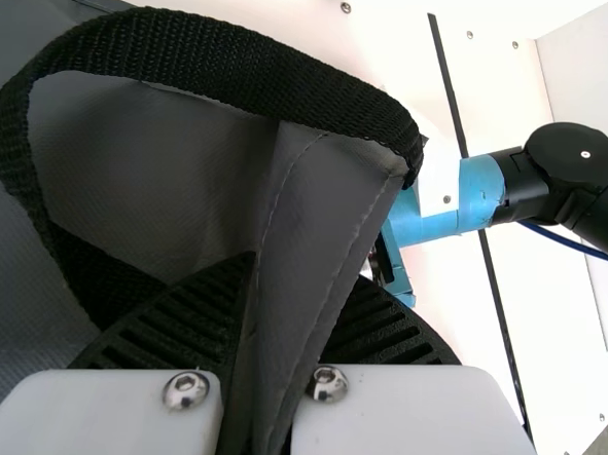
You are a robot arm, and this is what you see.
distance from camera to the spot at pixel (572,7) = 66.3 cm
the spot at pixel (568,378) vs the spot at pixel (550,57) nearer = the spot at pixel (568,378)
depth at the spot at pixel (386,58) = 50.4 cm
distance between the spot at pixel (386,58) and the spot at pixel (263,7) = 17.2 cm
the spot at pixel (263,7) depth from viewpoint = 41.4 cm
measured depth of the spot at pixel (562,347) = 62.9 cm
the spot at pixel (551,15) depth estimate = 67.4 cm
